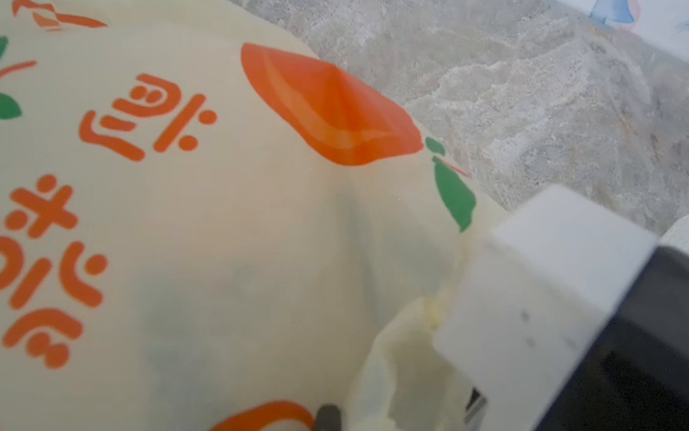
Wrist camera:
**Estimate the true distance between the surface at <618, 252> and the surface at <446, 2>. Answer in millimeters. No need to be exact.**
356 millimetres

**Checking: how far is the surface at <630, 205> from the surface at <60, 6> in millimeters? No need to be exact.**
469 millimetres

**I need to know: is the surface at <585, 65> nearer the camera than the surface at <60, 6> is?**
no

**Let me check the distance from the surface at <92, 184> to the surface at <31, 80>. Answer in millimeters. No need to be exact.**
50 millimetres

**Pick the nearer of the surface at <618, 252> and the surface at <446, 2>.**
the surface at <618, 252>

**Estimate the distance between the camera and the surface at <630, 205>. Answer in millimeters. No need to be exact.**
402 millimetres

**Could you estimate how far the surface at <92, 184> is from the camera in millimeters? No need to be exact.**
114 millimetres

